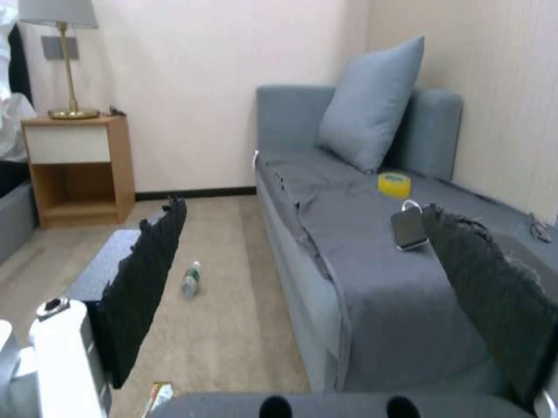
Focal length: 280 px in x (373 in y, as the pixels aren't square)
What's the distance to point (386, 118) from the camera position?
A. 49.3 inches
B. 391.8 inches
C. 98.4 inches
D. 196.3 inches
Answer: A.
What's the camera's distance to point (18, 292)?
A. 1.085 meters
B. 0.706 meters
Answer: A.
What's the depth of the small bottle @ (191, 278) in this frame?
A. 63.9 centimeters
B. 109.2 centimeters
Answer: B.
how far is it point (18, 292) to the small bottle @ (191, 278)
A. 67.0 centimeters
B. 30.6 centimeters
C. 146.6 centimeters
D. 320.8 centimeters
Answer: A.
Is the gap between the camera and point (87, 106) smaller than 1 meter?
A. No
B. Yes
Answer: A.
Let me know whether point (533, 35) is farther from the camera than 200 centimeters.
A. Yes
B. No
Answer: B.
